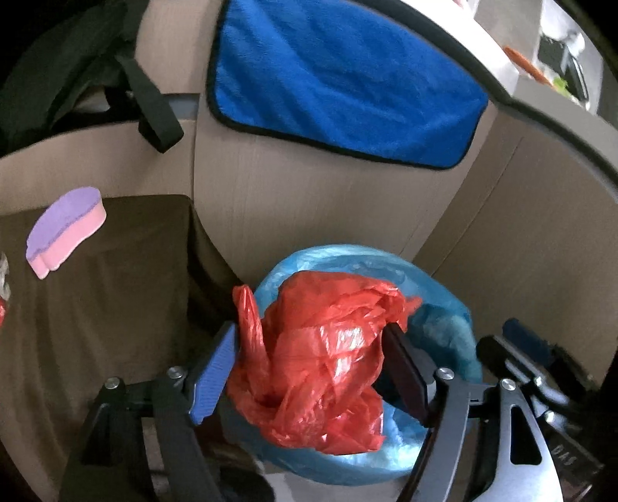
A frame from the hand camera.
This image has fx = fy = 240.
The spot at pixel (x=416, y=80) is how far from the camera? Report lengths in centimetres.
19.4 cm
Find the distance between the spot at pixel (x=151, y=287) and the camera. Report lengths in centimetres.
15.6 cm
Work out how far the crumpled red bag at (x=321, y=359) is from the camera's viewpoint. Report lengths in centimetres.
9.6 cm
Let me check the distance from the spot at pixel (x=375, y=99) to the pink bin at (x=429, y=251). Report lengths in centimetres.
I don't see any pink bin in this image.
